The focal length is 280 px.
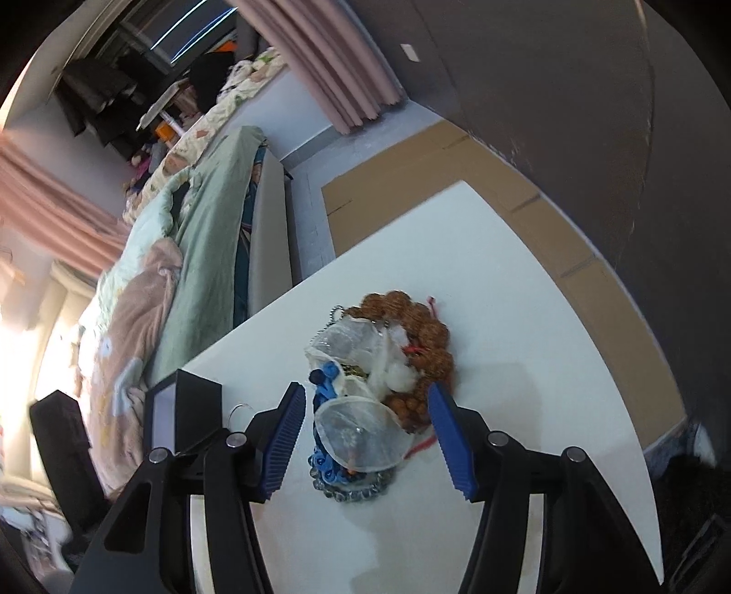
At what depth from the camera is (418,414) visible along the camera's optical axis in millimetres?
152

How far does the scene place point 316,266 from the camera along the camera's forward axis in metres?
1.014

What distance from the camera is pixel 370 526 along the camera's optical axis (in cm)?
15.0

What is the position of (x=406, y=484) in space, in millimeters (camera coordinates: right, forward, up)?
(26, 154, -110)

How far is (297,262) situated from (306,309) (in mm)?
861

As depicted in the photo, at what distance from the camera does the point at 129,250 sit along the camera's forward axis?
71.7cm

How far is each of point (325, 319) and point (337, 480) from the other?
13.6 cm

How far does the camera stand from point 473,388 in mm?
160

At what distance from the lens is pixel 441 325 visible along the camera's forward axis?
0.166 m

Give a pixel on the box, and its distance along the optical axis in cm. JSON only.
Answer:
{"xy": [182, 411], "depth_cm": 22.1}

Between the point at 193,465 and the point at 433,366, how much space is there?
0.427 ft

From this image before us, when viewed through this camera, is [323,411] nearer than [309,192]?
Yes

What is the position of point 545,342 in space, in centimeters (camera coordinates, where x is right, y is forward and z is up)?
(10.9, 14.5, -1.8)

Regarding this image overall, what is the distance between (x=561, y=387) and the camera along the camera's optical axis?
12.9 cm

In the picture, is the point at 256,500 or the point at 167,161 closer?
the point at 256,500

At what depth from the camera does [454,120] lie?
96.7 cm

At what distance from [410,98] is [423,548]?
1.806 metres

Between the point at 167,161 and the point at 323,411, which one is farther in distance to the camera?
the point at 167,161
